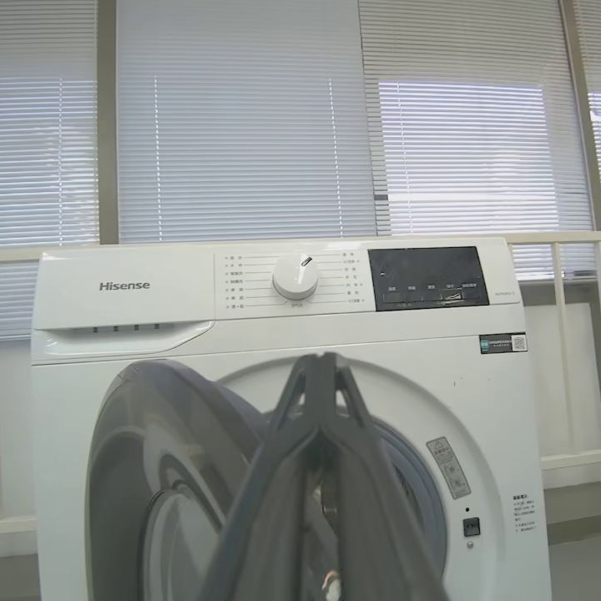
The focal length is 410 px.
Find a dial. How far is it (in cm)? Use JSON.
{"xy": [296, 277], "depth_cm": 47.9}
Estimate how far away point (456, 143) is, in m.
1.512
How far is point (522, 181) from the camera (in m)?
1.530
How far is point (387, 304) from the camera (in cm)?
50.4
